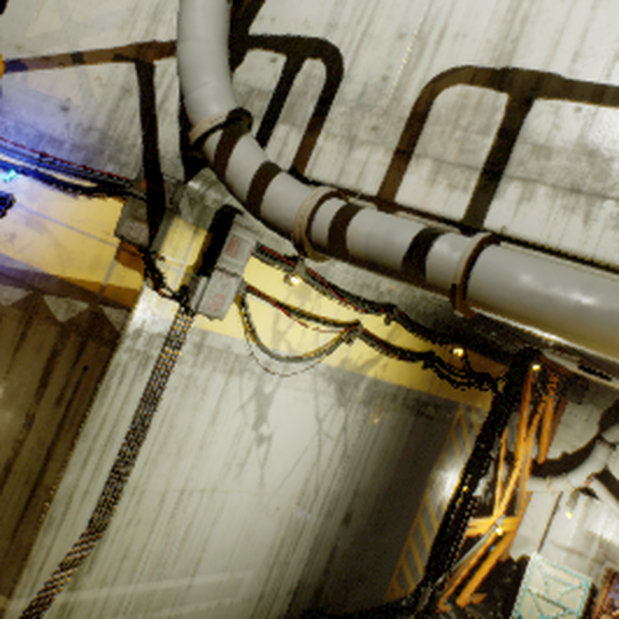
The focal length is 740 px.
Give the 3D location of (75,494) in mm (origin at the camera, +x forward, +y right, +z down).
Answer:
(8289, -2591, 1993)

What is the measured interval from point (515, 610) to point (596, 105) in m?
18.8

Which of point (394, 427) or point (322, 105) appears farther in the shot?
point (394, 427)

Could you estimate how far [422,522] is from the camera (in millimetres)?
16730

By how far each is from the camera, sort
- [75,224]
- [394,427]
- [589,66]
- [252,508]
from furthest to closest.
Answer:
[394,427] > [252,508] > [75,224] > [589,66]

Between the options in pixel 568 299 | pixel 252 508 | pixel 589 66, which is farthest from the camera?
pixel 252 508

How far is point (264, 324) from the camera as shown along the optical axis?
9953 millimetres

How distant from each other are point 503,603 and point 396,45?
19740 mm

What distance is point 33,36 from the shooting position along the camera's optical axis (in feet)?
25.9

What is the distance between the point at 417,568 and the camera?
57.1ft

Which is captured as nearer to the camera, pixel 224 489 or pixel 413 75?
pixel 413 75

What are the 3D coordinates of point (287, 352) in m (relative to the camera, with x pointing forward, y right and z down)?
(10.59, -0.34, 0.56)

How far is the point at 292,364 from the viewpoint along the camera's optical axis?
10.8 metres

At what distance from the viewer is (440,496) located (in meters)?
17.1

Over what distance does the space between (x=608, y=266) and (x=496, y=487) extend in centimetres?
1564

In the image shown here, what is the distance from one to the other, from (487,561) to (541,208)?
18180 millimetres

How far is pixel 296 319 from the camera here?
10.2 meters

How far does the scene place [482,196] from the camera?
6069 millimetres

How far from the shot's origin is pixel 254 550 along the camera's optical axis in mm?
11654

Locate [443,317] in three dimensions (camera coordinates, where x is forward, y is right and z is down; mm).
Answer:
(14230, 2472, 89)

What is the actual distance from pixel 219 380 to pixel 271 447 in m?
1.92

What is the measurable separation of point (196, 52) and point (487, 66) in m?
2.65

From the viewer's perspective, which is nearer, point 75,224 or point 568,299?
point 568,299
